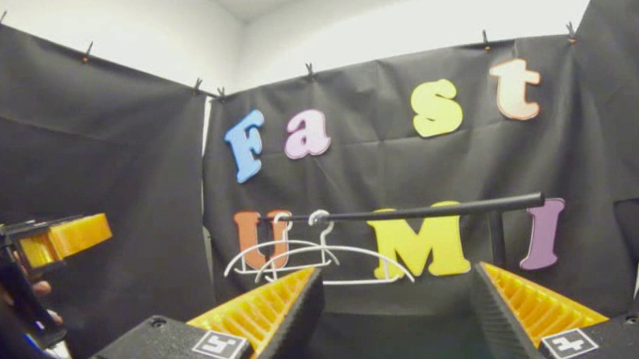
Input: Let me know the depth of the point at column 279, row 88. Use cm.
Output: 102.3 cm
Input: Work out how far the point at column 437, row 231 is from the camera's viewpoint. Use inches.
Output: 27.7 in
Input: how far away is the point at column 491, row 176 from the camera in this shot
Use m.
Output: 0.632 m
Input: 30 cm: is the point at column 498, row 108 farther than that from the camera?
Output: Yes
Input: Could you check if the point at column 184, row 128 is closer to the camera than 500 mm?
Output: No
